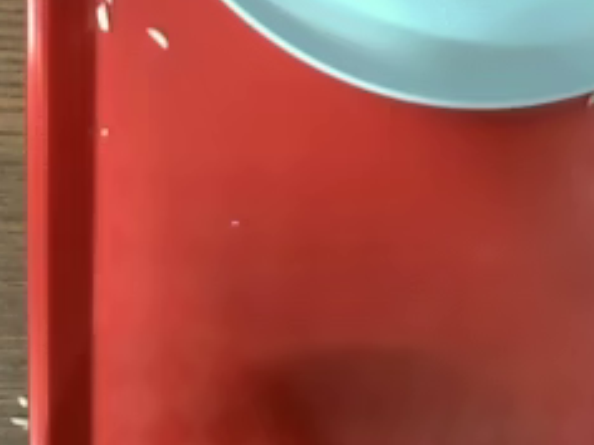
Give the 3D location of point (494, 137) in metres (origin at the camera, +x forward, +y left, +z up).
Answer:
(0.221, -0.052, 0.023)

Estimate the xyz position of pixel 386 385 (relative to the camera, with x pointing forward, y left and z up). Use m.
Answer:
(0.233, -0.025, -0.046)

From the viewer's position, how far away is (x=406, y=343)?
23.1 centimetres

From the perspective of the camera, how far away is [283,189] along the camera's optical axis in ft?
0.699

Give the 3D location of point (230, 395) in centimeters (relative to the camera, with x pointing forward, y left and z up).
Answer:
(22.5, 1.9, -4.8)

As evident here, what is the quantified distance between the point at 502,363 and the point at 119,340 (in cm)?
10.9

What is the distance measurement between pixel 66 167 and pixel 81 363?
0.054 metres

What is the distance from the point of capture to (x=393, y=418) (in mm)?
236

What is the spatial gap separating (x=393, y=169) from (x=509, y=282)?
0.158 feet

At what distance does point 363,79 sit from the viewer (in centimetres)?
19.2

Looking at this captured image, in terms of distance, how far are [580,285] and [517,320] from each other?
0.021 m

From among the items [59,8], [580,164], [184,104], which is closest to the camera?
[59,8]

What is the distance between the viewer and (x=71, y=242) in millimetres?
200

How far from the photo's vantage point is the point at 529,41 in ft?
0.685

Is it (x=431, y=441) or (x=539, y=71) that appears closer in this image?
(x=539, y=71)

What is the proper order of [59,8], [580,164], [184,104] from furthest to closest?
[580,164] > [184,104] > [59,8]

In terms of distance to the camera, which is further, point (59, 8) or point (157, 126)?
point (157, 126)

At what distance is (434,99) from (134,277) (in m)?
0.088

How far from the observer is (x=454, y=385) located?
0.237 m

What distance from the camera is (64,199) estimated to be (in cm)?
19.5

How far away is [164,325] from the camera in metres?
0.216

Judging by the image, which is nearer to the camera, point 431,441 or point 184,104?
point 184,104
